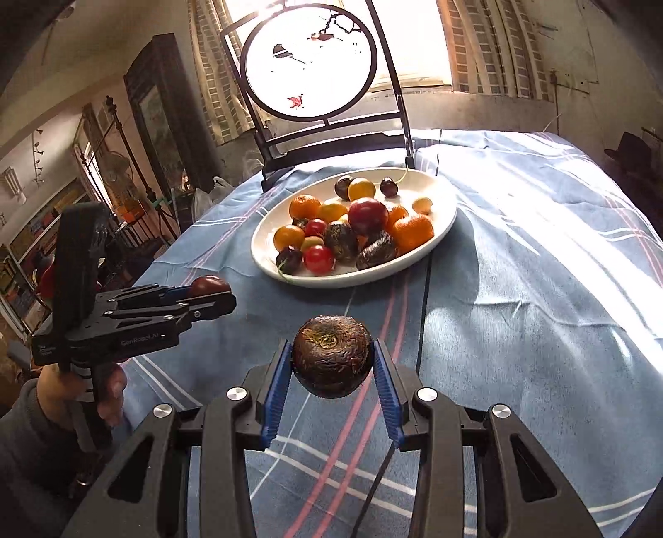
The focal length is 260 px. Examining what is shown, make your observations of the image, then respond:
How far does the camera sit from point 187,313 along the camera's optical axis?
0.16 metres

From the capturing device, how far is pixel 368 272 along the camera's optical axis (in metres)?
0.20

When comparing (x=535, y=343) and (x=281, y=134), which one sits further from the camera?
(x=281, y=134)

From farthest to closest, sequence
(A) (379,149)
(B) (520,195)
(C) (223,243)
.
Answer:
1. (A) (379,149)
2. (C) (223,243)
3. (B) (520,195)

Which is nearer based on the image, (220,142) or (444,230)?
(444,230)

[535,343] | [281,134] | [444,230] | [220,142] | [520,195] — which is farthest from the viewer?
[281,134]

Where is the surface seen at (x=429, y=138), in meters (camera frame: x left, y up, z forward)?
(-0.239, 0.358, 0.531)

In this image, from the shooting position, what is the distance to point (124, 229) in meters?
2.35

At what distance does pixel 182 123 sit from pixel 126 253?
2.63 m

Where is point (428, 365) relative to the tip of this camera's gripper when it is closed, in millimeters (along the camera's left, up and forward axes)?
(-65, -21, 32)

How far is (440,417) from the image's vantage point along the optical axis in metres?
0.06

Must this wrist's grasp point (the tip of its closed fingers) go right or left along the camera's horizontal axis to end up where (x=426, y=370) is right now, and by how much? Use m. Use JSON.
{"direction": "right", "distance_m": 0.063}

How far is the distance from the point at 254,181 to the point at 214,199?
80.7 centimetres

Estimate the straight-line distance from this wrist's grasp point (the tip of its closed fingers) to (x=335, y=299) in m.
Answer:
0.12

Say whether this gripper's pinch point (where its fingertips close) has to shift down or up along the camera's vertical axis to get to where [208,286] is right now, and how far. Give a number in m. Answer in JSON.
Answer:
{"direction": "up", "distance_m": 0.033}

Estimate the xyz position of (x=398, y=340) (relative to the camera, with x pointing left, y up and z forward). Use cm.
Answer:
(-5.1, -4.5, 19.0)

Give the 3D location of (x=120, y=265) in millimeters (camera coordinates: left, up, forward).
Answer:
(2973, 226, 2646)

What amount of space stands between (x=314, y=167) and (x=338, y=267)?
40.9 centimetres

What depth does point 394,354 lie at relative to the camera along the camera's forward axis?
18.2 centimetres

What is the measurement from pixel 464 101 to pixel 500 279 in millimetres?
1085

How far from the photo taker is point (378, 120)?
44.9 centimetres

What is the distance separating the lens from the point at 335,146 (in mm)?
520

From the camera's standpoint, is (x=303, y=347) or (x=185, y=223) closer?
(x=303, y=347)

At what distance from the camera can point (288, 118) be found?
19.12 inches

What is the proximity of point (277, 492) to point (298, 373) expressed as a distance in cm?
9.2

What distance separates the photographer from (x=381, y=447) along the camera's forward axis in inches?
5.11

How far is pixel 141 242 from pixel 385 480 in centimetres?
365.6
